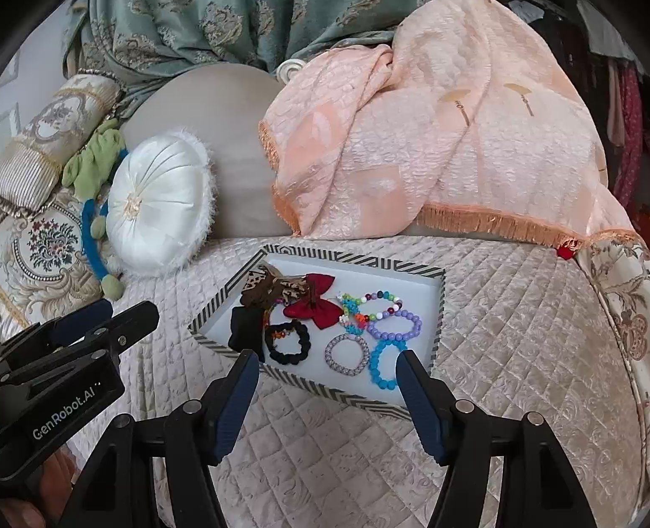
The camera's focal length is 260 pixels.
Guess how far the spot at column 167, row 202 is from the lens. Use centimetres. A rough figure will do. Approx. 49 centimetres
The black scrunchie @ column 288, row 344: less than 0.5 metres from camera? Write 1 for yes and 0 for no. 1
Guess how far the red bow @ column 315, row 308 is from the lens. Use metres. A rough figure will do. Approx. 0.36 metres
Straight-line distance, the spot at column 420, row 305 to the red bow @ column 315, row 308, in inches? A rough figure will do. Approx. 6 inches
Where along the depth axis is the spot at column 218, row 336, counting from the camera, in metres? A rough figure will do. Approx. 0.36 metres
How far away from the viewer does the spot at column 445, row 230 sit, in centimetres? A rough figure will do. Approx. 48 centimetres
